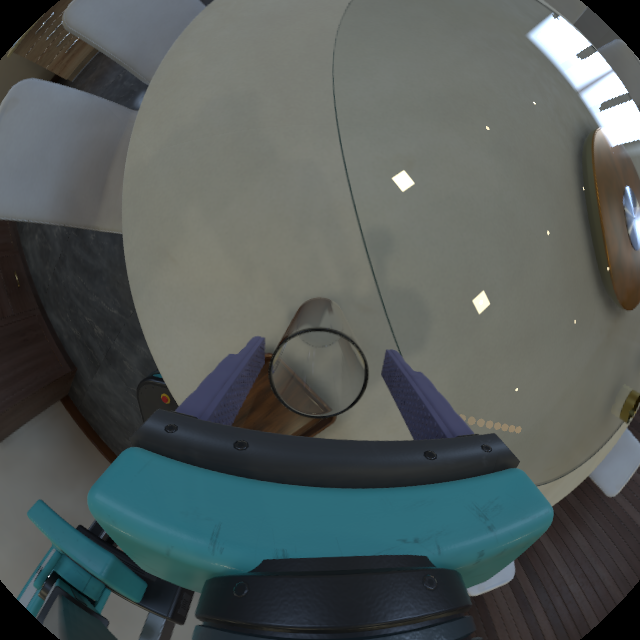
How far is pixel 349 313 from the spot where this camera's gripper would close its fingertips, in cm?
10.3

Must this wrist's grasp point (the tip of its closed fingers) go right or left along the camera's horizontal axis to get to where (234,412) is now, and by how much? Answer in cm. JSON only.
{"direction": "left", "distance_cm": 5.1}

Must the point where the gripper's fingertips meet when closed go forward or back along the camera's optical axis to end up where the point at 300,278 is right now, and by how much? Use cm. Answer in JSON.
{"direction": "forward", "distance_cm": 8.1}

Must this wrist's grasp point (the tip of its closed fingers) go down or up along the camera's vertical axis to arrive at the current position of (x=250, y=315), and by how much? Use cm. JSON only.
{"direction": "up", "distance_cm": 3.6}

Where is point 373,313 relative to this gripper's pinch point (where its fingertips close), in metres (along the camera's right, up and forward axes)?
(0.061, 0.039, 0.090)

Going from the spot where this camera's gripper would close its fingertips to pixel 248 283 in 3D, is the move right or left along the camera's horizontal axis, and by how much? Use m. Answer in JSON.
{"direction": "left", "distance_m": 0.090}

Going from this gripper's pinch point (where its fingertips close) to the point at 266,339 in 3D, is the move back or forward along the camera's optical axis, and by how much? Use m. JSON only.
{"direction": "forward", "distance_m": 0.098}

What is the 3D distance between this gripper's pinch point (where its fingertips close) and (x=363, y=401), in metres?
0.153

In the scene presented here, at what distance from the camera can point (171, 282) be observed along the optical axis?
28.8 centimetres

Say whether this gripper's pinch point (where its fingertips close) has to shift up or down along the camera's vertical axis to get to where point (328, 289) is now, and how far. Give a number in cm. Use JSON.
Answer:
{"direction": "up", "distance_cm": 6.7}

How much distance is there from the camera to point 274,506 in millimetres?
44

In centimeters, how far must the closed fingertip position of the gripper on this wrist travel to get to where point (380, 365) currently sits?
13.2

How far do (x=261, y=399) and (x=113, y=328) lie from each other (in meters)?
1.365

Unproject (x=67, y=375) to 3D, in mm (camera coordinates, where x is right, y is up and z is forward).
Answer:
(-1778, -391, 1069)

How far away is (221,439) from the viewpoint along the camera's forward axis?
0.213ft

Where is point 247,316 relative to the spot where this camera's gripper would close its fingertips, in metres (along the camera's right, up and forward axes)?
(-0.093, 0.035, 0.092)

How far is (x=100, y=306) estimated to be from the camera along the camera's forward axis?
1.065 meters

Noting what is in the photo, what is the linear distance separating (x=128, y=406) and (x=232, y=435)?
5.766ft

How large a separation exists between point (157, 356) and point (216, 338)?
111mm

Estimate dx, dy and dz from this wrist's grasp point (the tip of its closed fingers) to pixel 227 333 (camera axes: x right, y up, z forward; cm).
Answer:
(-12.2, 1.4, 9.7)
